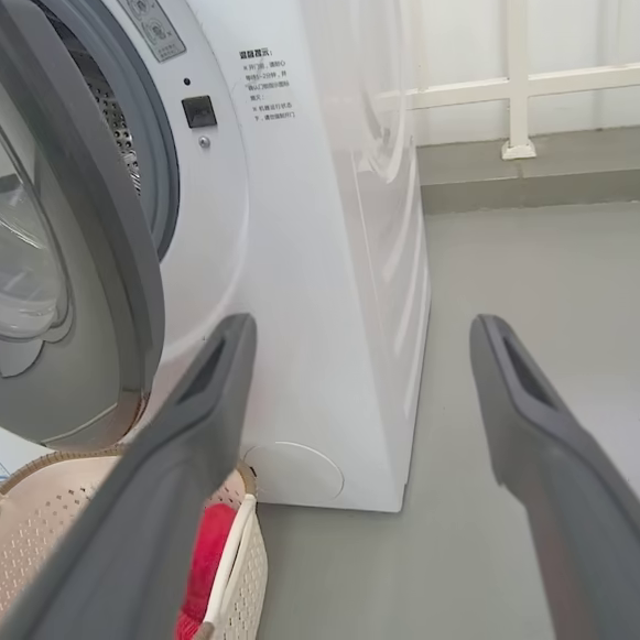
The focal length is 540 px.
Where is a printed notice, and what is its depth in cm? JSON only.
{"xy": [264, 68], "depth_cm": 35.0}
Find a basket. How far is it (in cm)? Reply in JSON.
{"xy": [44, 492], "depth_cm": 58.3}
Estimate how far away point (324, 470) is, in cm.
56.0
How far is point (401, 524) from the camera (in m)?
0.596
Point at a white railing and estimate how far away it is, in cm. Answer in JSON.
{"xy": [524, 85], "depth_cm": 119.3}
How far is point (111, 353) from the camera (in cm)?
32.4
